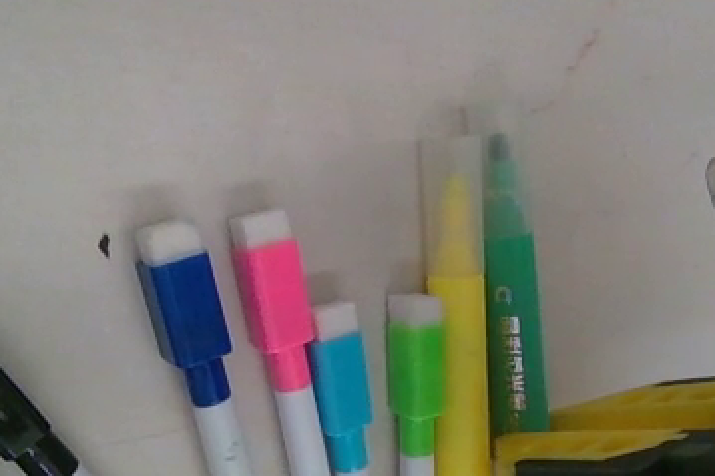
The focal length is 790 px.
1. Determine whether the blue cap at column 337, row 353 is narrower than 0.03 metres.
Yes
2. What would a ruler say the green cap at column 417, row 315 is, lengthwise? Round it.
Approx. 0.04 metres
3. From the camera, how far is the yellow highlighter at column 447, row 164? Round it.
Approx. 0.21 metres
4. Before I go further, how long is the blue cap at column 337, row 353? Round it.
Approx. 0.04 metres
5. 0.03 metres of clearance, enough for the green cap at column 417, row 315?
Yes
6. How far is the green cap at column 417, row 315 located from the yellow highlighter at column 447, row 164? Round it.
Approx. 0.04 metres
